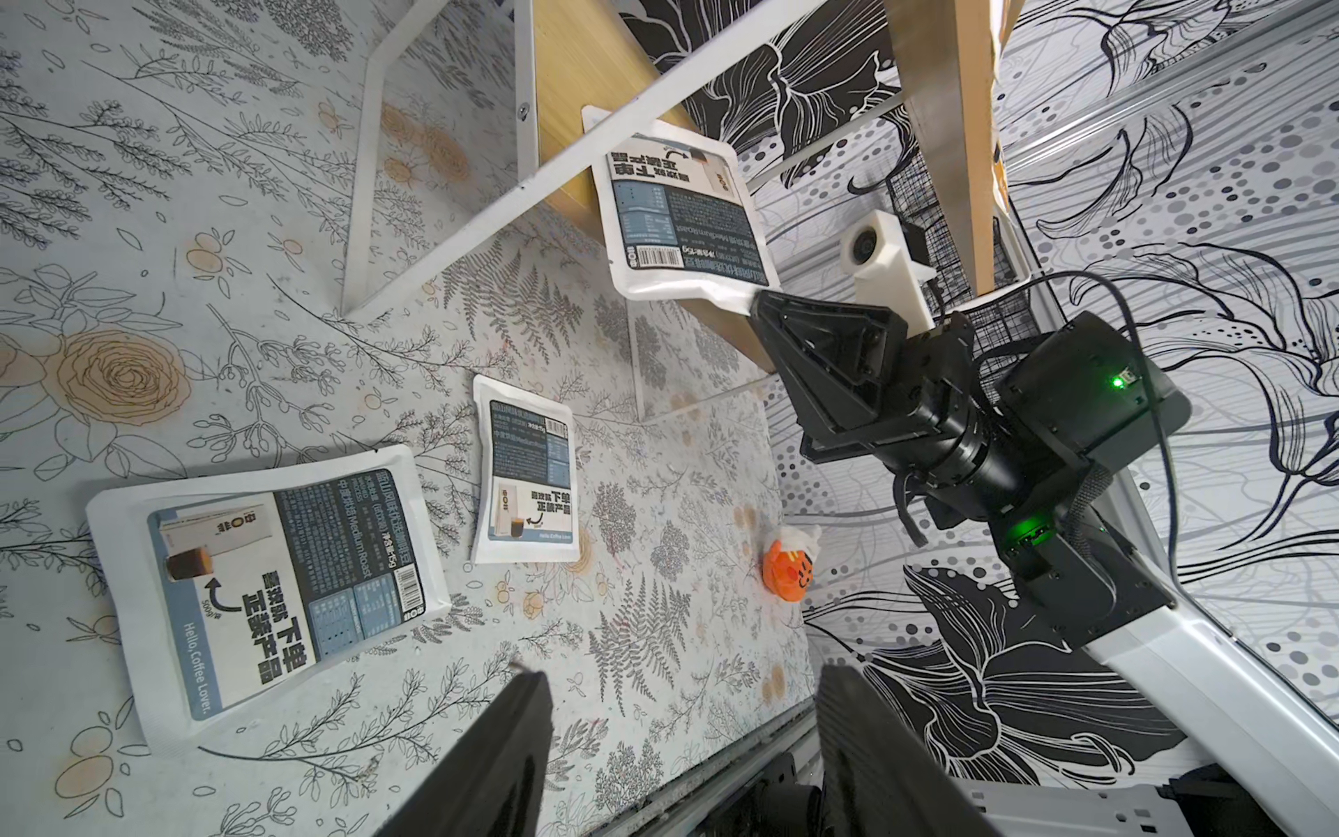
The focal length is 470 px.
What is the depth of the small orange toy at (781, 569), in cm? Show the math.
Physical size ~ 7.0 cm
Endpoints: (763, 560), (809, 583)
Size in the image = sqrt((809 - 763)**2 + (583 - 560)**2) = 51 px
Depth = focal length * physical size / size in the image = 470 * 7.0 / 51 = 64.5 cm
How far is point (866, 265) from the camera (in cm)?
28.9
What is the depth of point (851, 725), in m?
0.08
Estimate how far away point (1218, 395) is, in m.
0.59
